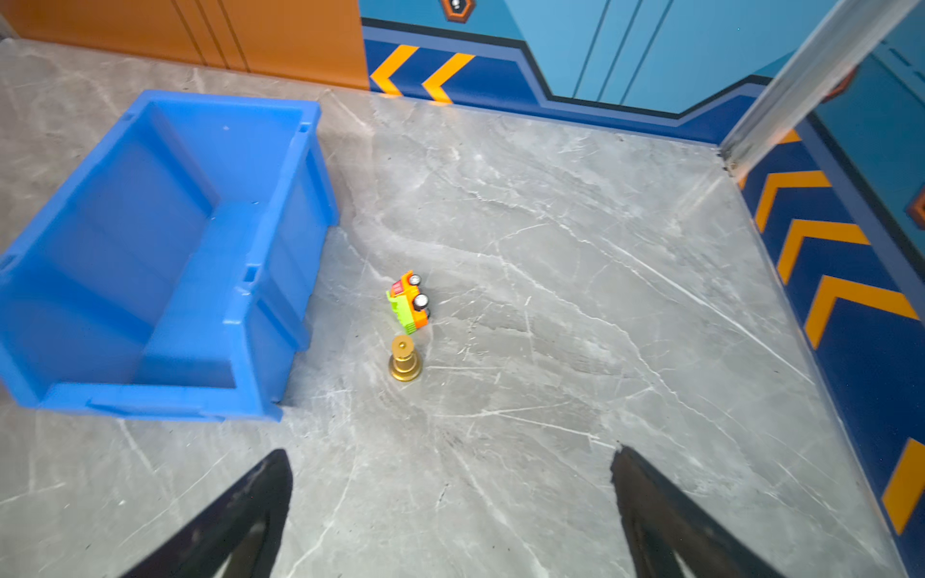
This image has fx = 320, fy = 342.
How far does the arm still need to advance before the fingertips are even with the orange-and-green toy truck? Round it. Say it as you would aloud.
twenty centimetres
With respect to the gripper, is the orange-and-green toy truck located on the left or on the right?
left
how far left-right is the little brass-coloured fitting relative to the hand
Round it. Say it as you would aloud.
left by three centimetres
How far is the little brass-coloured fitting beyond where the jaws currently end, along the gripper axis? Round it. Say it as you would aloud.
fourteen centimetres
